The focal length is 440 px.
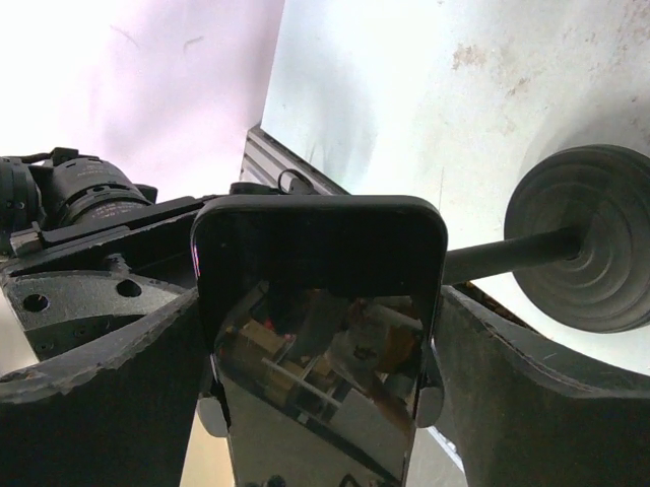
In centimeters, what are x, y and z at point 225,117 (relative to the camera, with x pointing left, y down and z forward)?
(16.9, -21.5, 74.2)

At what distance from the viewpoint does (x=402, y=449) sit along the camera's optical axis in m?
0.148

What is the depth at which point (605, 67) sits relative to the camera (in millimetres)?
269

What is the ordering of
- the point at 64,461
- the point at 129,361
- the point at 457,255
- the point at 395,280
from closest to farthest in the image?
the point at 64,461, the point at 129,361, the point at 395,280, the point at 457,255

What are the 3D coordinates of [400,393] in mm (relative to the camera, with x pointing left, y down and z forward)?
(-24, 48, 141)

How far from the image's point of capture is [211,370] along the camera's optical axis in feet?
0.460

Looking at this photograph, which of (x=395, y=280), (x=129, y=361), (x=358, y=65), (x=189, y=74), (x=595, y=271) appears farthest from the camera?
(x=189, y=74)

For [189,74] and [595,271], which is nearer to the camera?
[595,271]

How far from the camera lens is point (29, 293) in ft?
0.511

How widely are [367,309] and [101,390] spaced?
7.7 centimetres

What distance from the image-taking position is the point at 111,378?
0.260 feet

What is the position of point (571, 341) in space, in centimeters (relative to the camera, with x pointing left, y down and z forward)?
(-16.3, 6.5, 28.8)

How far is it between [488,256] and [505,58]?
190mm

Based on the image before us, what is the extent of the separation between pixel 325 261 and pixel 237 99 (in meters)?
0.675

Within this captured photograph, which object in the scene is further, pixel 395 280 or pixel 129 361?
pixel 395 280

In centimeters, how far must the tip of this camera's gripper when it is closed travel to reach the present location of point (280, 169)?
53.0

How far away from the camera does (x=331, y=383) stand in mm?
141

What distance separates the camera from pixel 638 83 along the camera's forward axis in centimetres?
25.4

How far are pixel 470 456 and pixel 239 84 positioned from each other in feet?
2.353

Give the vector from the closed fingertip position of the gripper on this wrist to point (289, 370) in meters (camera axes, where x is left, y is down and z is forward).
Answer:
(0.010, 0.023, -0.010)

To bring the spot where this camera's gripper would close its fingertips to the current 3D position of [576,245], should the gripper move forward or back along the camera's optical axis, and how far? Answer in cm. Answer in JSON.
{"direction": "forward", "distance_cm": 11.3}

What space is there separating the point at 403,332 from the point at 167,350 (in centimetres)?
6.8

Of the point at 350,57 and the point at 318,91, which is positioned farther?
the point at 318,91

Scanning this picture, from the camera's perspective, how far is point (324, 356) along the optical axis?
0.453 ft

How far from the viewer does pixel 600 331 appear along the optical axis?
26.0 cm

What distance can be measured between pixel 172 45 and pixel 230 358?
0.646 meters

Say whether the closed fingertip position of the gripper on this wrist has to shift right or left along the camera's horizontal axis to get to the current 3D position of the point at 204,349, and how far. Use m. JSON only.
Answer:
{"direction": "left", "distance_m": 0.036}
